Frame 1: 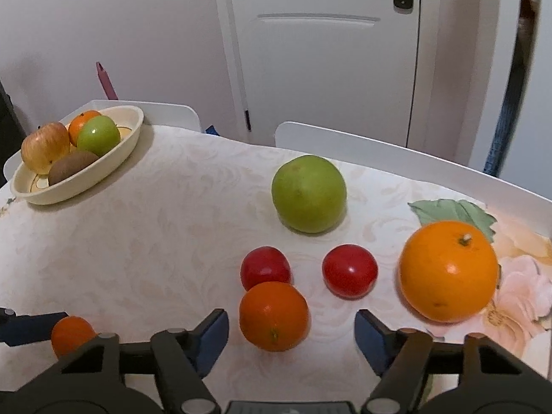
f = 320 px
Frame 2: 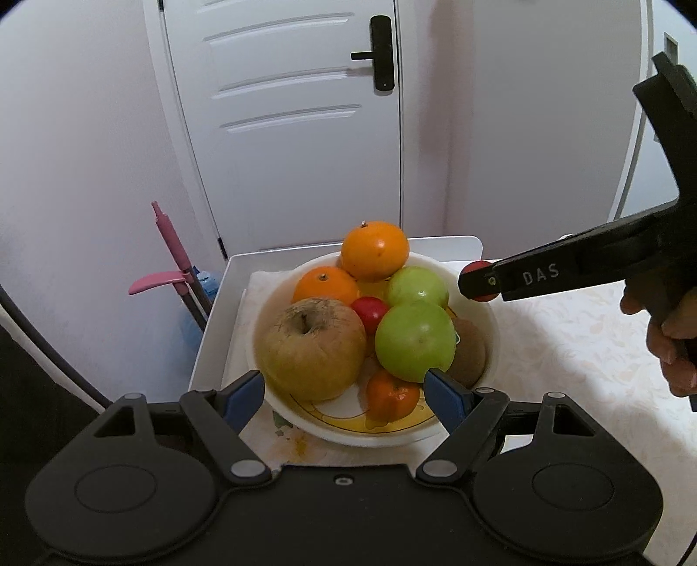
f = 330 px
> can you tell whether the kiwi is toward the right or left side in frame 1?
left
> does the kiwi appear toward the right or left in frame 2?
right
